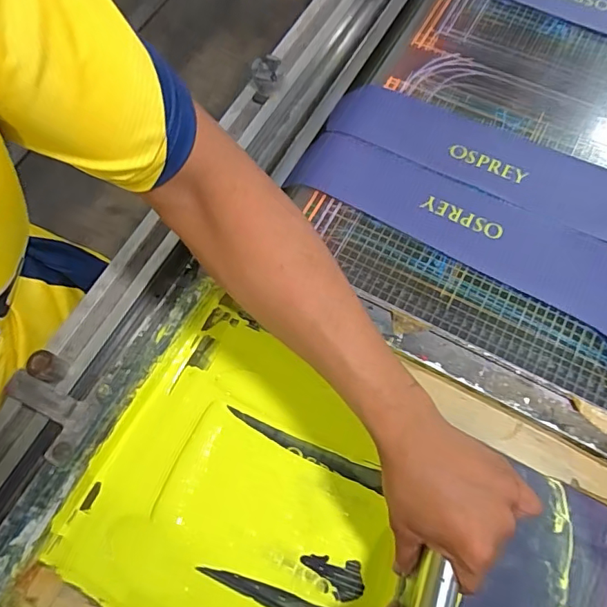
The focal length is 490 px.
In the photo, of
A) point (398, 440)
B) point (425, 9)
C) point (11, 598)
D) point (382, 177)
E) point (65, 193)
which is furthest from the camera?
point (65, 193)

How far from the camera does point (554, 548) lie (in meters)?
0.42

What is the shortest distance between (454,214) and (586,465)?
0.28 metres

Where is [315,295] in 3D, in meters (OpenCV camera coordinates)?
(0.008, -0.006, 0.316)

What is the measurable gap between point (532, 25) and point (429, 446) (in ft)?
2.03

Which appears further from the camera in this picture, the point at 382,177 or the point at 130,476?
the point at 382,177

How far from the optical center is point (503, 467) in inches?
13.28

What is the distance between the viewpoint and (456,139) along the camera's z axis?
1.927 ft

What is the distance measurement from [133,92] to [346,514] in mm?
376

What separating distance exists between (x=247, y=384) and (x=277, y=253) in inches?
8.63

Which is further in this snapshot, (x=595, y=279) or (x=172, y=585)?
(x=595, y=279)

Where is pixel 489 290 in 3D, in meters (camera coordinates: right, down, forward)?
(0.198, -0.015, 0.513)

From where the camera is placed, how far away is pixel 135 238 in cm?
51.7

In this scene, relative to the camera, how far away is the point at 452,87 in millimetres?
617

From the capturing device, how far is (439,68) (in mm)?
629

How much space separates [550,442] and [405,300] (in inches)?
7.54

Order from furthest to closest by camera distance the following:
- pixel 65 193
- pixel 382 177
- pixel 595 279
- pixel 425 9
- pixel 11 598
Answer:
pixel 65 193
pixel 425 9
pixel 382 177
pixel 595 279
pixel 11 598

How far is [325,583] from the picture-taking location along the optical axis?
0.43 metres

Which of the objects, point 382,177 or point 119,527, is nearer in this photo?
point 119,527

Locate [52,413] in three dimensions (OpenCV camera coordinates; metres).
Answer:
(-0.228, 0.100, 0.457)

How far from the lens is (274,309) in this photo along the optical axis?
0.32 meters

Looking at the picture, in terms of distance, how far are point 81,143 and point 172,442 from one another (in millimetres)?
316

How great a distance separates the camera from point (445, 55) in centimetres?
64.1
